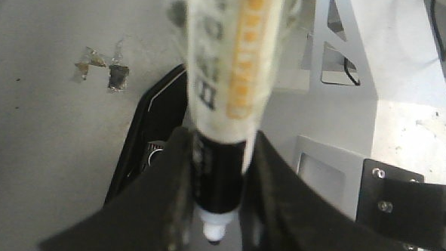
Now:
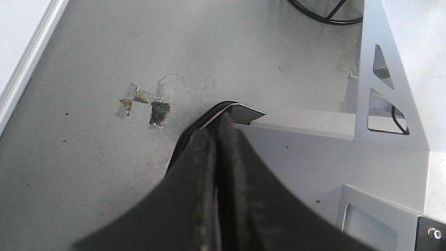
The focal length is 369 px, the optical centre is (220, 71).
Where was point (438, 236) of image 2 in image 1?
[382, 175]
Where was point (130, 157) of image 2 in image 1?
[89, 121]
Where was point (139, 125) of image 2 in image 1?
[97, 89]
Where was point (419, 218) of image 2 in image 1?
[364, 160]
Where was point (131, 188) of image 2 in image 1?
[92, 152]
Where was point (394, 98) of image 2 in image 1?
[346, 51]
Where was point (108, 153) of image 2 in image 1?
[65, 118]
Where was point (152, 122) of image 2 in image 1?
[110, 86]
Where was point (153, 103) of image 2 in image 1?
[111, 67]
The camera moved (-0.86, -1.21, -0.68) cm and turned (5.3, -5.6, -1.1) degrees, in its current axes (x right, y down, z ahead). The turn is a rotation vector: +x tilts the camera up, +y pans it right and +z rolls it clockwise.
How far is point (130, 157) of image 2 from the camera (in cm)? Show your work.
Same point in image 1: (89, 121)
Lens distortion: small
Corrected for the turn = (89, 121) rotated by (-5.3, 5.6, 1.1) degrees = (125, 152)
Shift in x = 125 - 130 = -5 px, too small to triangulate
Estimated depth: about 96.7 cm
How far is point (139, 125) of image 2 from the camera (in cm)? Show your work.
Same point in image 1: (97, 89)
Lens distortion: small
Corrected for the turn = (97, 89) rotated by (-5.3, 5.6, 1.1) degrees = (134, 121)
Shift in x = 134 - 139 = -5 px, too small to triangulate
Estimated depth: about 99.4 cm
